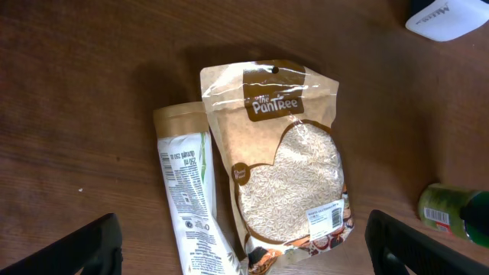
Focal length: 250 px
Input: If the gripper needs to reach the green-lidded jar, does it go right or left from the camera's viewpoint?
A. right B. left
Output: A.
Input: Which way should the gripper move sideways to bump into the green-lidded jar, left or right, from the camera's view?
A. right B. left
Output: A.
